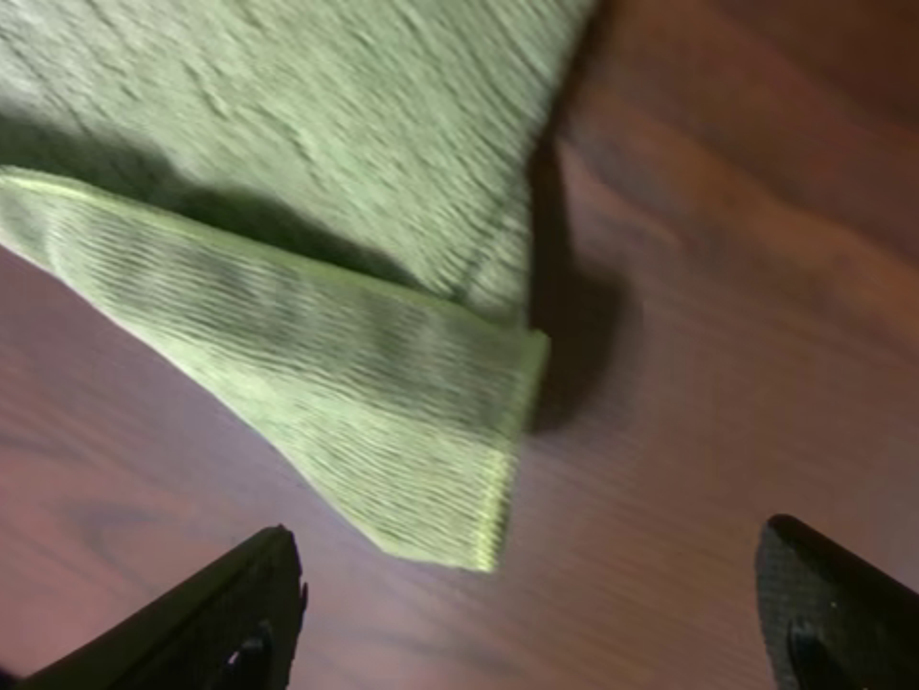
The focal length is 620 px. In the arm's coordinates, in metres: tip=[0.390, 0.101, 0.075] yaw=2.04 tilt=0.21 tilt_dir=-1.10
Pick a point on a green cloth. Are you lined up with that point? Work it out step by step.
Green cloth: at (242, 160)
Going straight down, the gripper lands at: (581, 337)
Offset right in the image ≈ -0.095 m
Offset up in the image ≈ 0.047 m
Image right, in the arm's axes = (cos(yaw), sin(yaw)) = (cos(2.04), sin(2.04)) = (-0.452, 0.892)
Image up, in the arm's axes = (-sin(yaw), cos(yaw)) = (-0.892, -0.452)
Move = offset right × image right + offset up × image up = -0.095 × (-0.452, 0.892) + 0.047 × (-0.892, -0.452) = (0.001, -0.106) m
New position = tip + move = (0.390, 0.101) + (0.001, -0.106) = (0.391, -0.005) m
Length of the move = √(0.001² + (-0.106)²) = 0.106 m
Lined up (within 0.02 m)? 0.106 ≥ 0.02, so no
